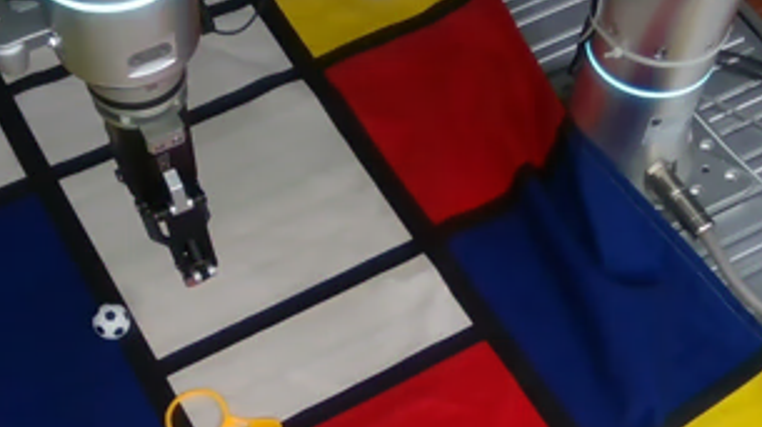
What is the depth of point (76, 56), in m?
0.724
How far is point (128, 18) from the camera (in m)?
0.691
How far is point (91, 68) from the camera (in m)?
0.728
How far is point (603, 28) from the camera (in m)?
1.059
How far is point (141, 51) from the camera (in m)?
0.714
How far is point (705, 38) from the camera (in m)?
1.021
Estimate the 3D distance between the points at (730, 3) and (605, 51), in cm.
12.0
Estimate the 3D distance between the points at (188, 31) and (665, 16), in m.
0.465
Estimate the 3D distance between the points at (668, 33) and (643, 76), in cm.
5.7
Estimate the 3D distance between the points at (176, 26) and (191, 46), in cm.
3.0
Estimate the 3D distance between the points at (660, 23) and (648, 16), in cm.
1.3
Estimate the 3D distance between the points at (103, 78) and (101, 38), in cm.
3.7
